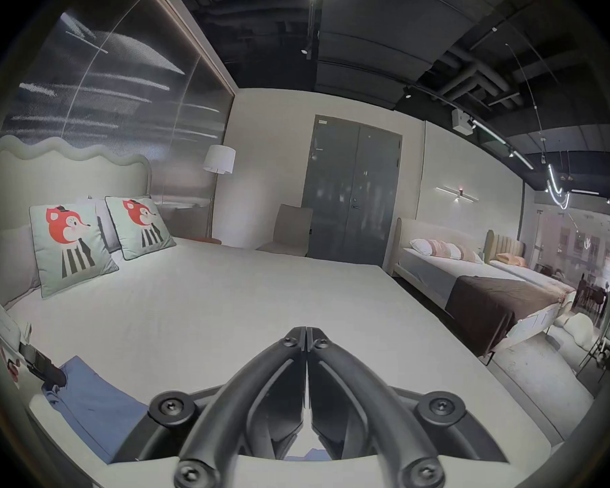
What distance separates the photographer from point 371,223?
9.417ft

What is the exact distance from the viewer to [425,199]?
275.1 cm

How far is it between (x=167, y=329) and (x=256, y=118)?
3.083 metres

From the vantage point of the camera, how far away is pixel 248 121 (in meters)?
2.540

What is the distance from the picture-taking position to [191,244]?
1.209 meters

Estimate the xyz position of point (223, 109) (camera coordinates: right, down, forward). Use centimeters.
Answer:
(-126.4, -204.9, 230.4)

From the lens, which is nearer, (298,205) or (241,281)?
(241,281)

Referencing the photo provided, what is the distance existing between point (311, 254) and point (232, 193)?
4.987 feet

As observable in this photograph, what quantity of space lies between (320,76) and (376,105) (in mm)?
1046

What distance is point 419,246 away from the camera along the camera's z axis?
2.444 meters

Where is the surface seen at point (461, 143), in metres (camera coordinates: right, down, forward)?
(2.978, -1.951, 2.550)

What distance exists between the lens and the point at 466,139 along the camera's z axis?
255.4 centimetres

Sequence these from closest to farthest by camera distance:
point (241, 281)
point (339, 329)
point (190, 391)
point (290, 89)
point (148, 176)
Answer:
point (190, 391)
point (339, 329)
point (241, 281)
point (148, 176)
point (290, 89)

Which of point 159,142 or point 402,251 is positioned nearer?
point 159,142

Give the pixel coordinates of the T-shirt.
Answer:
(91, 395)

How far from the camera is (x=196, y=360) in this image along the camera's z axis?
32.9cm

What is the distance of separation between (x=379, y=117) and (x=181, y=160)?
292.8 centimetres

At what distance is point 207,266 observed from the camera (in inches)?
35.02
